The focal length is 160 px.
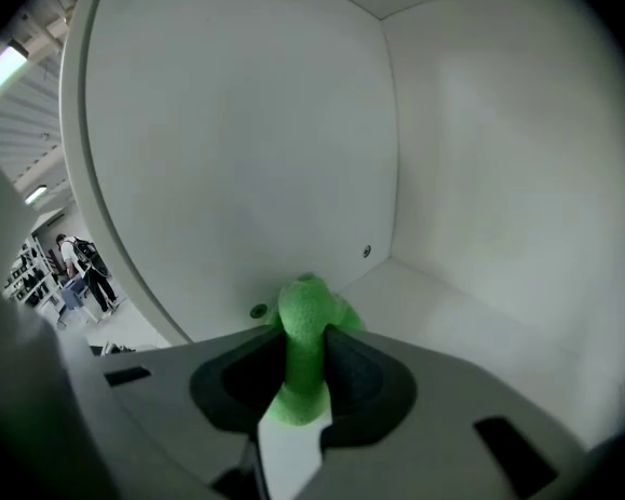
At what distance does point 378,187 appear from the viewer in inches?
6.11

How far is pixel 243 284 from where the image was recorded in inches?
4.04

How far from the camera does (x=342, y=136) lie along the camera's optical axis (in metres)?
0.107

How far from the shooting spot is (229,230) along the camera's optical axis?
3.35 inches

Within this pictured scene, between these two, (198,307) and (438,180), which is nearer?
(198,307)

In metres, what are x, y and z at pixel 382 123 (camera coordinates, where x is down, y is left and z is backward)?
(-0.122, -0.070, -0.128)

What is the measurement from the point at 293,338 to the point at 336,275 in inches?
3.33

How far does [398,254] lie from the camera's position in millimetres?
212

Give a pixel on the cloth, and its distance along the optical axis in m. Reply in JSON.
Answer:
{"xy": [303, 340], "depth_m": 0.091}

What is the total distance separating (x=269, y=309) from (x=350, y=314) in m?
0.063

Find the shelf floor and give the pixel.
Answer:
[476, 320]

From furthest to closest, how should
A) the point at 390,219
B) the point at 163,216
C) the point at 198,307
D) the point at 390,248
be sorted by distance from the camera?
the point at 390,248 → the point at 390,219 → the point at 198,307 → the point at 163,216

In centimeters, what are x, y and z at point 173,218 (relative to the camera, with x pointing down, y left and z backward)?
(-1.5, 6.9, -6.5)

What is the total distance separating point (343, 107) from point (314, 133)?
0.038m

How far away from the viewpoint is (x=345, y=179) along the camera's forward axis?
125 millimetres

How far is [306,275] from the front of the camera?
134 millimetres

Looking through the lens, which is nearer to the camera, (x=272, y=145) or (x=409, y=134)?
(x=272, y=145)

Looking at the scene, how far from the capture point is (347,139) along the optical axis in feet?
0.364

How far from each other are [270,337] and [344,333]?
0.137 feet
